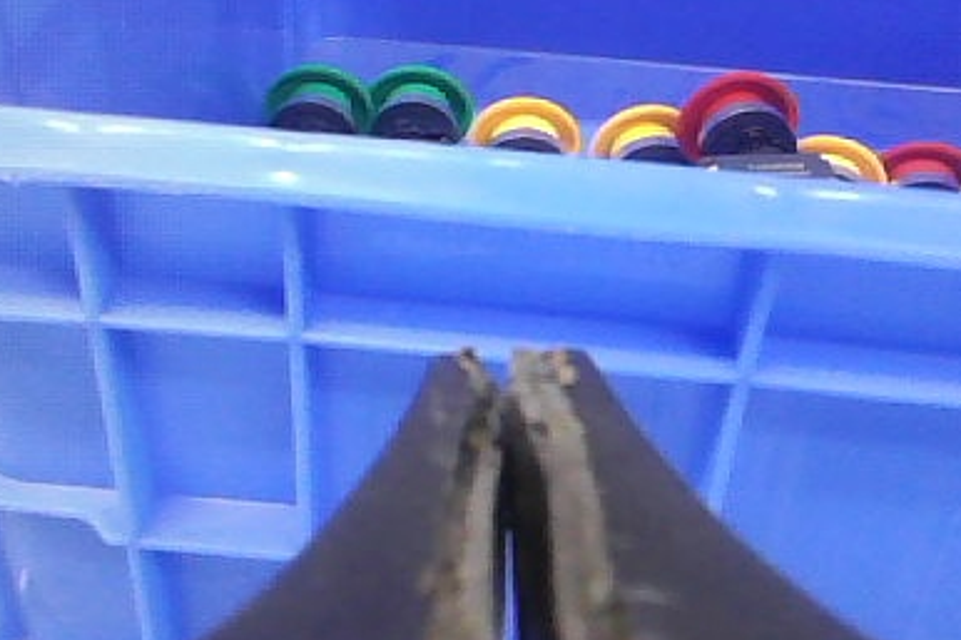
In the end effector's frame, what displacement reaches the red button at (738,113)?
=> 0.078m to the right / 0.048m down / 0.267m forward
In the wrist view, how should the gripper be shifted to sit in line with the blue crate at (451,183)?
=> 0.005m to the left / 0.013m up
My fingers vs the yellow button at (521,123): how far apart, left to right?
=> 0.011m to the right
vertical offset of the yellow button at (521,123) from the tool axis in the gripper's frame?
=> 0.059m down
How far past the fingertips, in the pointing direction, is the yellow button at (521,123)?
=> 0.289m
